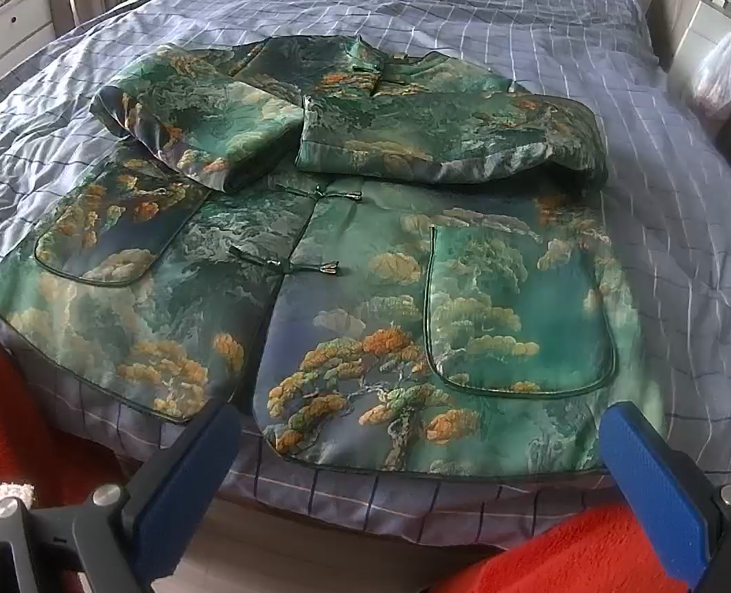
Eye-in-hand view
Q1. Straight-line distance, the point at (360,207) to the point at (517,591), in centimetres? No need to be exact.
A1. 33

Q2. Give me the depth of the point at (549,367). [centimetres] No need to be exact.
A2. 26

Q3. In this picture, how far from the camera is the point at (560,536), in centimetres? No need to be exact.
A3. 29

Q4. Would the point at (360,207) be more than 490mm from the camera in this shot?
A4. No

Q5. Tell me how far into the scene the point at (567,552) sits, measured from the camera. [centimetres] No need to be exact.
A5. 26

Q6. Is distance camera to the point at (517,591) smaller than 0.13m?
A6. No

